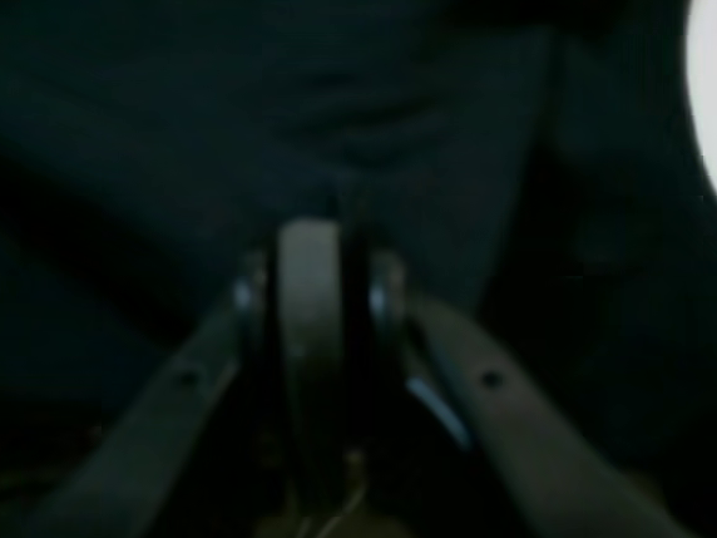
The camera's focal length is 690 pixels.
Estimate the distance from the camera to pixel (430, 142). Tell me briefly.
Estimated at 19.5 centimeters.
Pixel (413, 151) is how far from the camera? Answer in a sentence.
It's roughly 19.4 centimeters from the lens.
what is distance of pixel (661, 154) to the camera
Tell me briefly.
About 19.5 centimeters from the camera.
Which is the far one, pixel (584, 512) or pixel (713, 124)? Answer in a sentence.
Pixel (713, 124) is the more distant one.
